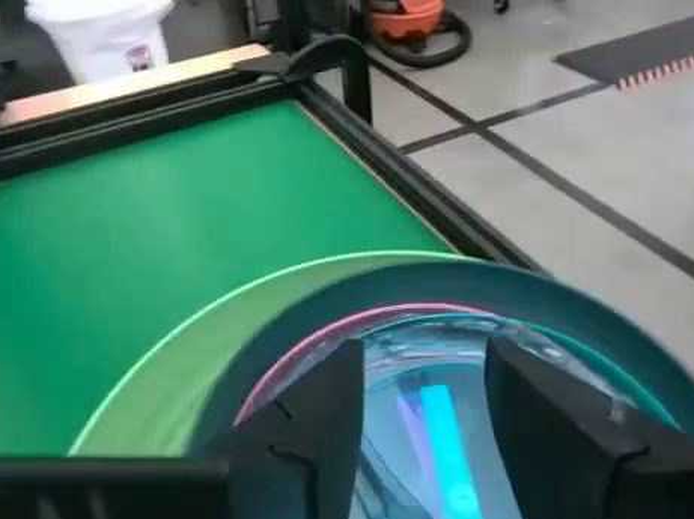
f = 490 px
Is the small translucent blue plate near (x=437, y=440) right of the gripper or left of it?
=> Right
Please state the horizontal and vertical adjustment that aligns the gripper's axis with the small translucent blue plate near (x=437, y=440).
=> 0.6 inches right; 3.0 inches down
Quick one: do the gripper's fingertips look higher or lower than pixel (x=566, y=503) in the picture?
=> Higher
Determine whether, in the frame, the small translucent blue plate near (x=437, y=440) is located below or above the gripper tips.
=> Below
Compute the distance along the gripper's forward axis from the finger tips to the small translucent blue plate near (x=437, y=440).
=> 2.5 inches
